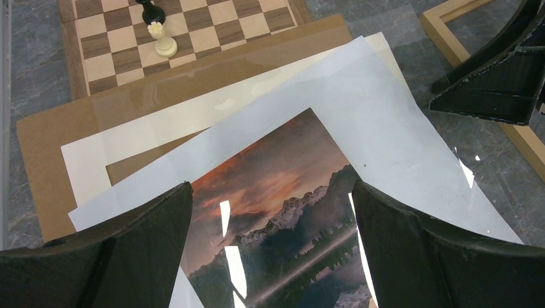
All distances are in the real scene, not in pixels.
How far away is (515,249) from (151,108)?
313mm

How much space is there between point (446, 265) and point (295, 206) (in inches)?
8.58

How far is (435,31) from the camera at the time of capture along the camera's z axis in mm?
346

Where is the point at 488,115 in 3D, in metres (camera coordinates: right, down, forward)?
(0.196, -0.037, 0.256)

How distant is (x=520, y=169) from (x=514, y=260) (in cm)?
35.2

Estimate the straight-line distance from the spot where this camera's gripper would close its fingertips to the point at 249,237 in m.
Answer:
0.146

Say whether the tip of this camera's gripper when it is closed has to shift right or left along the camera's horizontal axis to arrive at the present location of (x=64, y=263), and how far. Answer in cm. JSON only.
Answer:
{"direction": "left", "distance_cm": 4.4}

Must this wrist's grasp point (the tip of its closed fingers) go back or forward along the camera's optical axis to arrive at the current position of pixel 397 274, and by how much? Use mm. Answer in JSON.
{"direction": "back", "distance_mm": 52}

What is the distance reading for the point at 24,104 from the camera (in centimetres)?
32.8

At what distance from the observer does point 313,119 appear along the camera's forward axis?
0.994ft

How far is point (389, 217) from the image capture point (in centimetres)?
10.4

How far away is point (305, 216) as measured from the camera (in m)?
0.283

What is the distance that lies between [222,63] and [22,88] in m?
0.249

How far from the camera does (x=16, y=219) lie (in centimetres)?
29.4

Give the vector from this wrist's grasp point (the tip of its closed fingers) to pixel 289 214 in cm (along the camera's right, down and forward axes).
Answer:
(1.5, 4.2, 13.4)

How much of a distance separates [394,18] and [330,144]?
20.8 cm

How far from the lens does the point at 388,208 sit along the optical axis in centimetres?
10.6

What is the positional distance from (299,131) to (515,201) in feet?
0.823

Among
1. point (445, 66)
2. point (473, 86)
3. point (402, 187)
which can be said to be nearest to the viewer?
point (473, 86)

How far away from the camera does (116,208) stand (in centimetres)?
27.9

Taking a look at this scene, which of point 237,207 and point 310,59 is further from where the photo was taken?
point 310,59

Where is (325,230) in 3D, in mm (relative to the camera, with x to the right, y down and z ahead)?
(49, 76, 281)

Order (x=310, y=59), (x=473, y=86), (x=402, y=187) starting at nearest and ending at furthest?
(x=473, y=86) → (x=402, y=187) → (x=310, y=59)

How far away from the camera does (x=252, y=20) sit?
1.091ft

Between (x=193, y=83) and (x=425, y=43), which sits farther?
(x=425, y=43)

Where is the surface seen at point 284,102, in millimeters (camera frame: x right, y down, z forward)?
(8, -58, 306)
